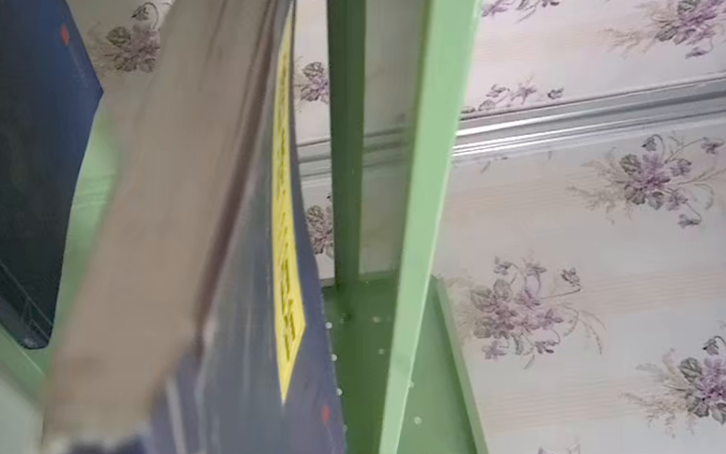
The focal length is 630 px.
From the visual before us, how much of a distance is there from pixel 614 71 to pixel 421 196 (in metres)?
0.71

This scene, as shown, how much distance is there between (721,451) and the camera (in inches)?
29.89

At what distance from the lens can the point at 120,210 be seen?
63 mm

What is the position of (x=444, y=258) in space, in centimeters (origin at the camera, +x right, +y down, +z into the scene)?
(8.9, 3.9, 81.3)

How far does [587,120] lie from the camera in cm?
85.9

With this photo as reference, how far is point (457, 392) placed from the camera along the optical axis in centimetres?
53.6

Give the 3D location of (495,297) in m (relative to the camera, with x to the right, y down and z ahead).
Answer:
(0.146, 0.082, 0.799)

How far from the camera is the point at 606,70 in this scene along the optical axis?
821mm

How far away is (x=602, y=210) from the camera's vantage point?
0.85m

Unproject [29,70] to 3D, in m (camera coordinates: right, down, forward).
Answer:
(-0.124, -0.054, 0.218)

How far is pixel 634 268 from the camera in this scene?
82.5cm

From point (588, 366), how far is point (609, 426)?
0.209 feet

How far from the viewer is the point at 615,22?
0.75 meters

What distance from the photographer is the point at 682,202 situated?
85.8cm

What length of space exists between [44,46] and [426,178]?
15.8 centimetres

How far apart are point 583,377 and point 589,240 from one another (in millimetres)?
155
